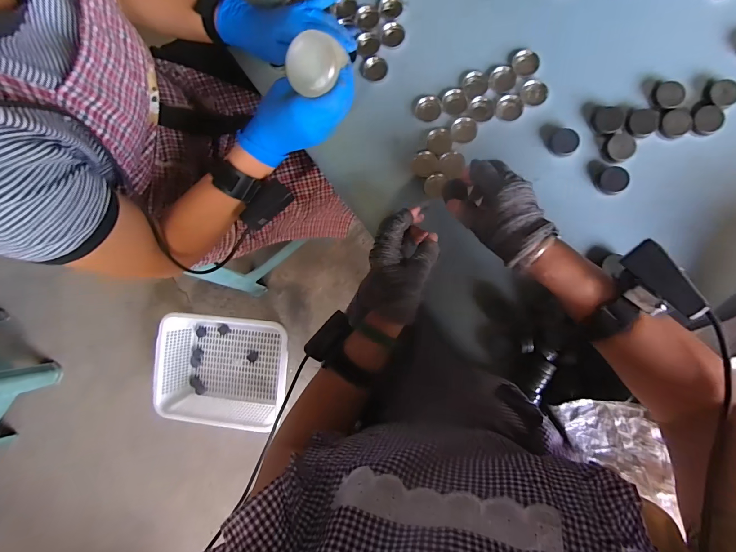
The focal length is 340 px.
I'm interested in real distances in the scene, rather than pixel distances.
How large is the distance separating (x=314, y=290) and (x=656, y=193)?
95.5 cm

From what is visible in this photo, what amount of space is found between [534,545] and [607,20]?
588 mm

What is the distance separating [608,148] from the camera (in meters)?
0.424

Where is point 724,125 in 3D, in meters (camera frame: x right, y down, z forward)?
(0.429, -0.182, 0.412)

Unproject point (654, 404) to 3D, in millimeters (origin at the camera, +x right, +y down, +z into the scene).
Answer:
(259, 116, 310)

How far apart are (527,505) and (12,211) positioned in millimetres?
467

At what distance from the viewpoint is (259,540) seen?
8.67 inches

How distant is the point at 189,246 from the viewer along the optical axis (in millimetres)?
442

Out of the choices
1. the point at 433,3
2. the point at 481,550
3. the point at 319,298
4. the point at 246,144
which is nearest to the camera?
the point at 481,550

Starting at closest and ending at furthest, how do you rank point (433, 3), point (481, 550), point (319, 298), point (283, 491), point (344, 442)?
point (481, 550) → point (283, 491) → point (344, 442) → point (433, 3) → point (319, 298)

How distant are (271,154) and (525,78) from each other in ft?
1.122

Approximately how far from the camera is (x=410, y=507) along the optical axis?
0.247 m

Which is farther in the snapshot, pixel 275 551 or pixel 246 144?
pixel 246 144

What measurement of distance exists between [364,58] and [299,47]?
17.9cm

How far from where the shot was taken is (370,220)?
18.64 inches

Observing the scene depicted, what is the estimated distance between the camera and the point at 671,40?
0.432 metres

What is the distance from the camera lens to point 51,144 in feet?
0.973

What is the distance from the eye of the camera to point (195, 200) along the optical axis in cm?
42.8

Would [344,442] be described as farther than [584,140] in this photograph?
No

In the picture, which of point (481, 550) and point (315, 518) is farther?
point (315, 518)

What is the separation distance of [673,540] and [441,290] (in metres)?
0.294

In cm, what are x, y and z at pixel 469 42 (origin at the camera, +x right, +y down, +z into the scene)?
(13.6, -31.3, 45.8)

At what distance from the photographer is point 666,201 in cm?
41.6
